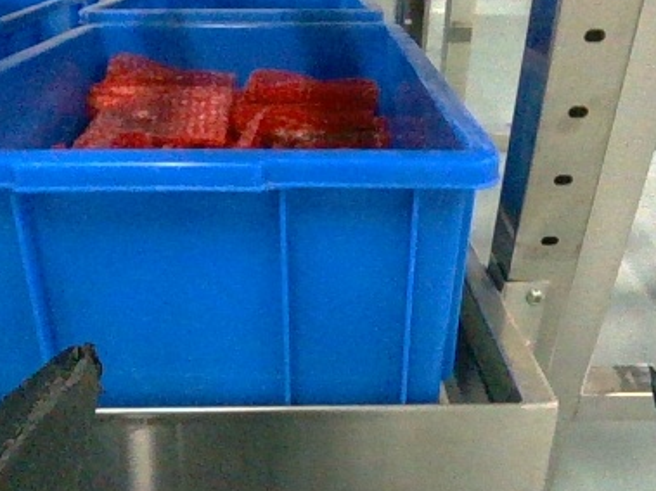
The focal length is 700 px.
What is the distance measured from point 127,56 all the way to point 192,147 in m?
0.189

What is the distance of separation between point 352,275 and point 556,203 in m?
0.188

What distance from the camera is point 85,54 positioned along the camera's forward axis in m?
0.712

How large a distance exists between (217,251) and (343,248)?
2.57 inches

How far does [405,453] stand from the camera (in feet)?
1.354

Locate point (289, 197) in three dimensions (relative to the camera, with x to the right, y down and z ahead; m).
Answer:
(-0.019, -0.024, 0.345)

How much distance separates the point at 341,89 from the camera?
0.695m

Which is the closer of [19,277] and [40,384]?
[40,384]

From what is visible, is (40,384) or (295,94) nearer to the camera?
(40,384)

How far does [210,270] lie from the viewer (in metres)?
0.366

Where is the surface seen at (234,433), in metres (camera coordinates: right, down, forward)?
(-0.053, 0.106, 0.398)

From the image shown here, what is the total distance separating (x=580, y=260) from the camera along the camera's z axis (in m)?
0.556

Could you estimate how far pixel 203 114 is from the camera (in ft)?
2.153

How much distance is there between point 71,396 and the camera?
0.089 m

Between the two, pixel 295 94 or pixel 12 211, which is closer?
pixel 12 211

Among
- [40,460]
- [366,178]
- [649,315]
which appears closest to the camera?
[40,460]

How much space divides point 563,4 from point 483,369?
23.3cm

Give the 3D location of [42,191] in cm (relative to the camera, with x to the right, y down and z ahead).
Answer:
(-13.9, -2.6, 33.3)

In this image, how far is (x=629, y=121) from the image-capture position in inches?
19.30

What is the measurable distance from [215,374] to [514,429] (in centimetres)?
17.5

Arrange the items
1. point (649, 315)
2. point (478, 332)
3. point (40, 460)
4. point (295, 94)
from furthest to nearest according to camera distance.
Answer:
1. point (649, 315)
2. point (295, 94)
3. point (478, 332)
4. point (40, 460)

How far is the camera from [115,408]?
1.284ft

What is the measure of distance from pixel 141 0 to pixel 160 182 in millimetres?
774
